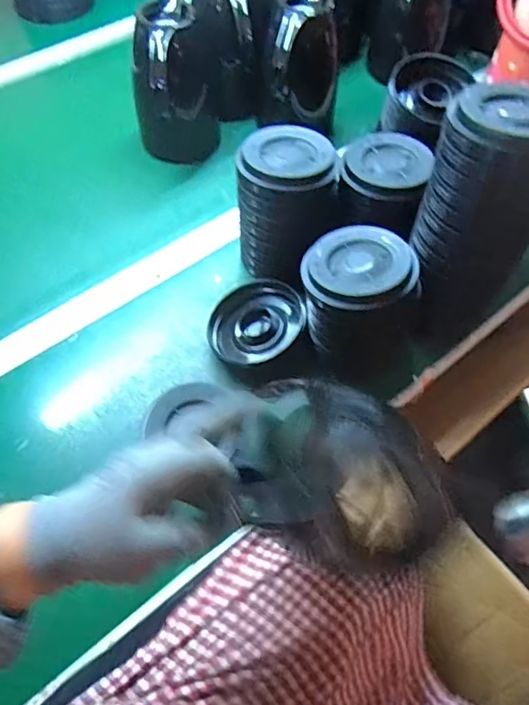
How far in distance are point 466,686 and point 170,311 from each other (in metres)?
0.58

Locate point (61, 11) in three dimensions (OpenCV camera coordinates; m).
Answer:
(-0.411, -0.689, 1.065)

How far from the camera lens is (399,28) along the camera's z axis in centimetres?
85.1

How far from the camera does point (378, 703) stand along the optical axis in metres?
0.51

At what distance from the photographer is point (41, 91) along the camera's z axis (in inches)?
39.83

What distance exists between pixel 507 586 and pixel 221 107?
2.526 feet

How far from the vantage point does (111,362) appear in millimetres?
666

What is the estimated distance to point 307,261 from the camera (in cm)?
58.3

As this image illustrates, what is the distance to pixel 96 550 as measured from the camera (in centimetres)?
30.1

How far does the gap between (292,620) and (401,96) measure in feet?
2.15

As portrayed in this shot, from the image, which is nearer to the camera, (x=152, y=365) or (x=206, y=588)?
(x=206, y=588)

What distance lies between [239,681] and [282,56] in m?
0.73

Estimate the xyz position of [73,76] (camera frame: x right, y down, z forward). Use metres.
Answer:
(-0.369, -0.536, 1.021)

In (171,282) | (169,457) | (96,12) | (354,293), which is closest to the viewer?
(169,457)

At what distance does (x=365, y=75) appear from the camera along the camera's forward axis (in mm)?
979

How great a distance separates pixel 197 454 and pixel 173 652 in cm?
21.6

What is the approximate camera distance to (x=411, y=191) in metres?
0.65

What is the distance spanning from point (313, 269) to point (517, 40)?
576mm

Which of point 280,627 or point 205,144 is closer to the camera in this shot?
point 280,627

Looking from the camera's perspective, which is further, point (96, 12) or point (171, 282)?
point (96, 12)

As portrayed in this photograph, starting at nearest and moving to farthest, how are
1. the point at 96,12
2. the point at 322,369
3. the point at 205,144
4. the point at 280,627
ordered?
the point at 280,627 → the point at 322,369 → the point at 205,144 → the point at 96,12

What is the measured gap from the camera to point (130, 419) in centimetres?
62.2

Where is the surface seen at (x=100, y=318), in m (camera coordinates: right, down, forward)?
(-0.218, -0.045, 0.698)
